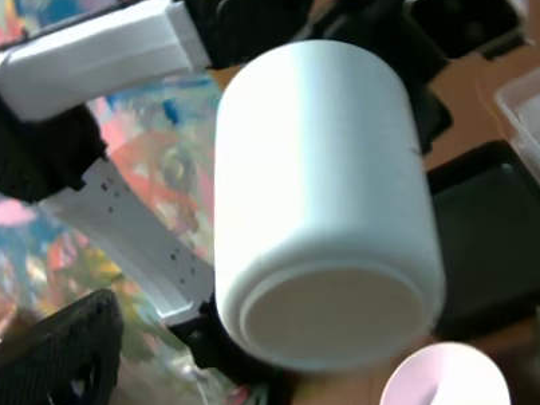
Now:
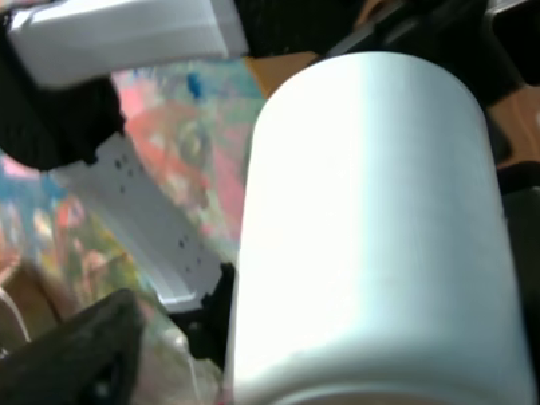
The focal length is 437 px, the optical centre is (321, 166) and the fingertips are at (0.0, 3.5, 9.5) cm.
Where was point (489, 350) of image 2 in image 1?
[406, 236]
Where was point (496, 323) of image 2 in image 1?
[410, 220]
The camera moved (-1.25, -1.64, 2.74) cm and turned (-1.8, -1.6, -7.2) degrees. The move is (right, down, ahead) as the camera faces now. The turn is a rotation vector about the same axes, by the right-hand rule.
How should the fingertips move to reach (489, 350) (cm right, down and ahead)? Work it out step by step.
In image 1: (406, 236)
Lens distortion: small
Without the rotation = (406, 236) rotated by (1.8, 1.6, 7.2) degrees = (410, 233)
Parallax in y = 233 - 350 = -117 px
Pixels from centre = 233 - 166 = 67 px
Depth = (focal length * move down - pixels from centre * move ahead) / parallax = (437 * (-1.64) - 67 * 2.74) / (-117) = (-716.68 - 183.58) / (-117) = -900.26 / (-117) = 7.7 cm
Right of the camera = (x - centre x) * depth / focal length = (489 - 321) * 7.7 / 437 = 3.0 cm
Down from the camera = (y - centre y) * depth / focal length = (350 - 166) * 7.7 / 437 = 3.2 cm
From the fingertips = (right, down, depth) - fingertips = (3.0, 3.2, 7.7) - (0.0, 3.5, 9.5) = (3.0, -0.3, -1.8) cm
Between the fingers? maybe
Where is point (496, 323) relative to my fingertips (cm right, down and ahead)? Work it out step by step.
In image 1: (410, 220)
Lens distortion: small
Without the rotation = (410, 220) rotated by (1.8, 1.6, 7.2) degrees = (416, 218)
Parallax in y = 218 - 323 = -105 px
Pixels from centre = 218 - 166 = 52 px
Depth = (focal length * move down - pixels from centre * move ahead) / parallax = (437 * (-1.64) - 52 * 2.74) / (-105) = (-716.68 - 142.48) / (-105) = -859.16 / (-105) = 8.2 cm
Right of the camera = (x - centre x) * depth / focal length = (496 - 321) * 8.2 / 437 = 3.3 cm
Down from the camera = (y - centre y) * depth / focal length = (323 - 166) * 8.2 / 437 = 2.9 cm
From the fingertips = (right, down, depth) - fingertips = (3.3, 2.9, 8.2) - (0.0, 3.5, 9.5) = (3.3, -0.6, -1.3) cm
Between the fingers? maybe
